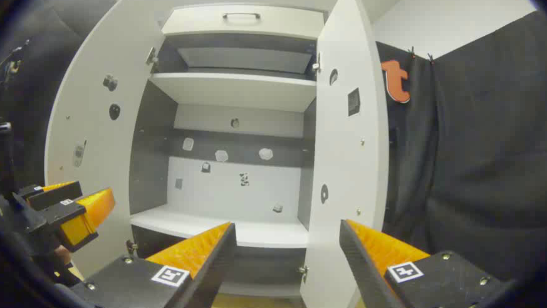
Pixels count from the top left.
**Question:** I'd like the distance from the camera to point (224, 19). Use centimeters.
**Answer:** roughly 46.6 centimetres

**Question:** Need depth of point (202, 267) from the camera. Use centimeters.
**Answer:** roughly 8.5 centimetres

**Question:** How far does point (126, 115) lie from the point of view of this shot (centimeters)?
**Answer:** roughly 39.0 centimetres

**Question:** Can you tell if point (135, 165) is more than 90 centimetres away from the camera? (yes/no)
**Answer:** no

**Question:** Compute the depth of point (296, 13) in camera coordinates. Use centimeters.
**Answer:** roughly 48.5 centimetres

